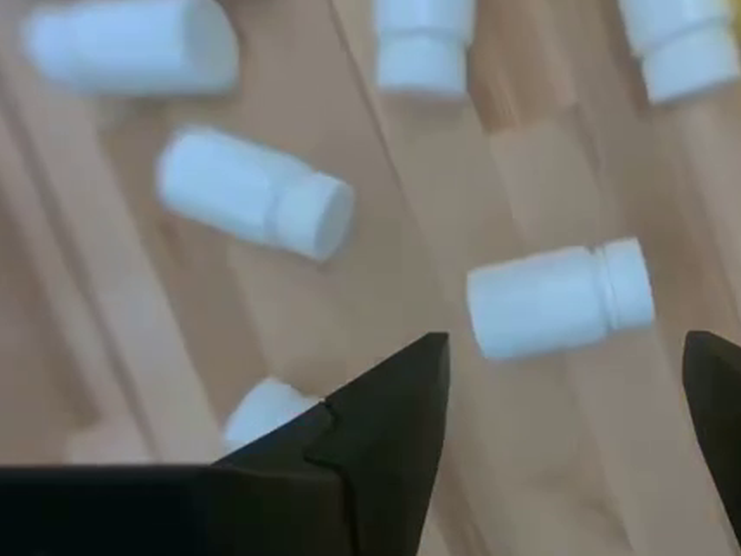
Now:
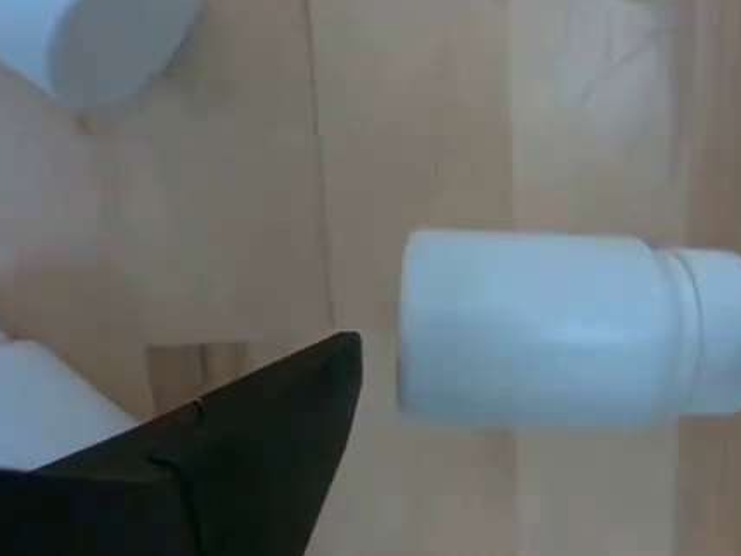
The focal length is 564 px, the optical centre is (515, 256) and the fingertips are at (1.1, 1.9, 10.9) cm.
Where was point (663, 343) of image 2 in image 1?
[596, 299]
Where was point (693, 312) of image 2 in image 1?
[607, 280]
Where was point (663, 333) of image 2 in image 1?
[594, 294]
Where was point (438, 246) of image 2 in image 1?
[482, 280]
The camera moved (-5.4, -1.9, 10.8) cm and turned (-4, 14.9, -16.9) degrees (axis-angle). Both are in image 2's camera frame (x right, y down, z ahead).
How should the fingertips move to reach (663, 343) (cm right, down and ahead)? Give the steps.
Same point in image 1: (596, 299)
Lens distortion: small
Without the rotation = (596, 299) rotated by (4, -14.9, 16.9) degrees = (440, 260)
Shift in x = 440 − 663 = -223 px
Pixels from centre = 440 − 515 = -75 px
Depth = (focal length × move right − pixels from centre × move ahead) ÷ shift = (564 × (-5.4) − (-75) × 10.8) ÷ (-223) = (-3045.6 − (-810)) ÷ (-223) = -2235.6 ÷ (-223) = 10.0 cm
Right of the camera = (x − centre x) × depth ÷ focal length = (663 − 515) × 10.0 ÷ 564 = 2.6 cm
Down from the camera = (y − centre y) × depth ÷ focal length = (343 − 256) × 10.0 ÷ 564 = 1.5 cm
Offset = (right, down, depth) − fingertips = (2.6, 1.5, 10.0) − (1.1, 1.9, 10.9) = (1.5, -0.4, -0.9) cm
Would closing now pinch that exact spot? yes
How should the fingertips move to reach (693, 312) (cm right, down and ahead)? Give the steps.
Same point in image 1: (607, 280)
Lens distortion: small
Without the rotation = (607, 280) rotated by (4, -14.9, 16.9) degrees = (456, 245)
Shift in x = 456 − 693 = -237 px
Pixels from centre = 456 − 515 = -59 px
Depth = (focal length × move right − pixels from centre × move ahead) ÷ shift = (564 × (-5.4) − (-59) × 10.8) ÷ (-237) = (-3045.6 − (-637.2)) ÷ (-237) = -2408.4 ÷ (-237) = 10.2 cm
Right of the camera = (x − centre x) × depth ÷ focal length = (693 − 515) × 10.2 ÷ 564 = 3.2 cm
Down from the camera = (y − centre y) × depth ÷ focal length = (312 − 256) × 10.2 ÷ 564 = 1.0 cm
Offset = (right, down, depth) − fingertips = (3.2, 1.0, 10.2) − (1.1, 1.9, 10.9) = (2.1, -0.9, -0.7) cm
Would closing now pinch that exact spot? maybe
